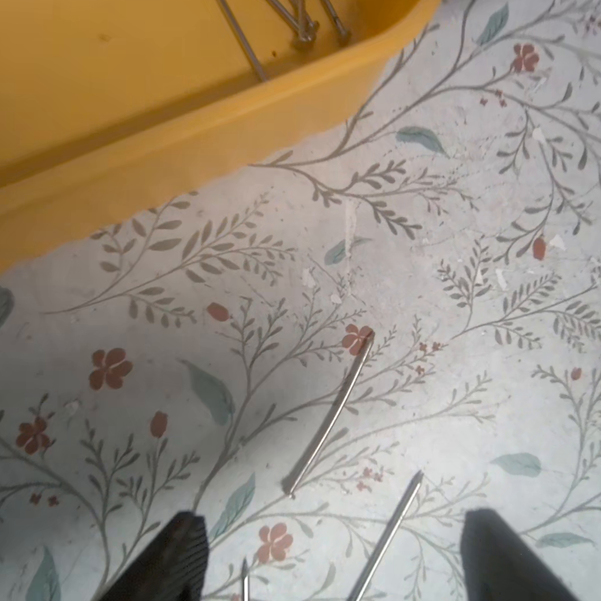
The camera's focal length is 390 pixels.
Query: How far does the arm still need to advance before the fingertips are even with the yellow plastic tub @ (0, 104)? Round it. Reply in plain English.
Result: About 4 in, forward only.
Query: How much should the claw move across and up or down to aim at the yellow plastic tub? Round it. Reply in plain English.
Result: Slide 5 in to the left and 3 in up.
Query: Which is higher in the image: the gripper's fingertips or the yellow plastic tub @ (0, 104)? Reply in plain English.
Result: The yellow plastic tub @ (0, 104) is higher in the image.
